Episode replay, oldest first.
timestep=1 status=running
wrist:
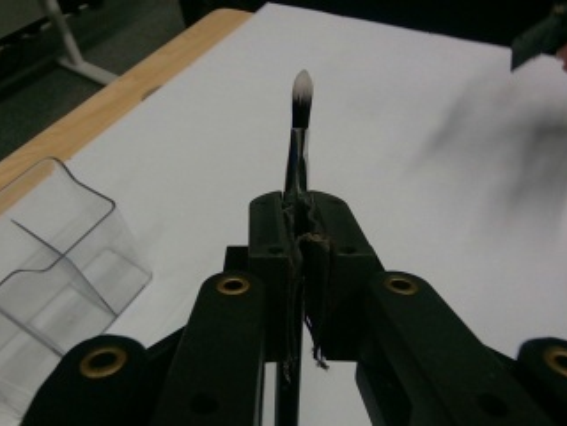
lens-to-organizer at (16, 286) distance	19 centimetres.
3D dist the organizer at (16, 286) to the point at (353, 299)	19 centimetres.
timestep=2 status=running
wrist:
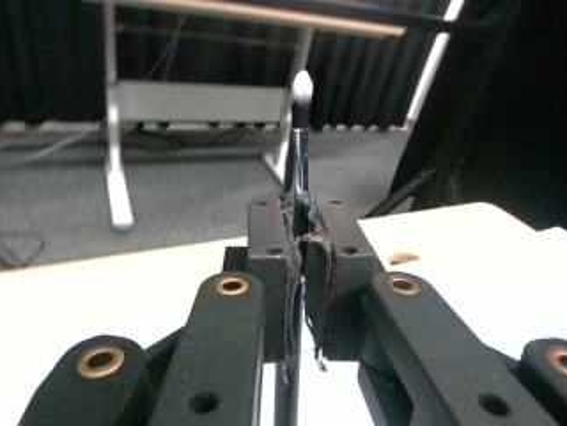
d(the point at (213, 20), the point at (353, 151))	106 centimetres.
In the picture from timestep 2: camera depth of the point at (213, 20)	169 centimetres.
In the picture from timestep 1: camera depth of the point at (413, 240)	32 centimetres.
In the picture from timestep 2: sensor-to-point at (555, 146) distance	113 centimetres.
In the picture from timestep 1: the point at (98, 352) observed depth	6 centimetres.
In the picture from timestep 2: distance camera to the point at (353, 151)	228 centimetres.
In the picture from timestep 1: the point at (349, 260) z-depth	8 centimetres.
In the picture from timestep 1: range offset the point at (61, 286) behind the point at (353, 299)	14 centimetres.
